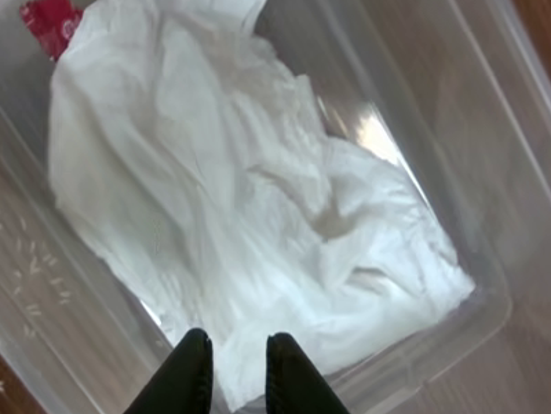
<question>In the gripper frame, how far must I translate up or down so I'm aligned with the red snack wrapper at (51, 17) (inches)?</question>
<answer>up by 2.2</answer>
<question>What's the left-right separation from the fingertips to the red snack wrapper at (51, 17) (inches)?</question>
<answer>left by 3.0</answer>
<question>Would the hand remain short of the red snack wrapper at (51, 17) following a 3 in forward move along its axis? Yes or no?</question>
<answer>yes</answer>
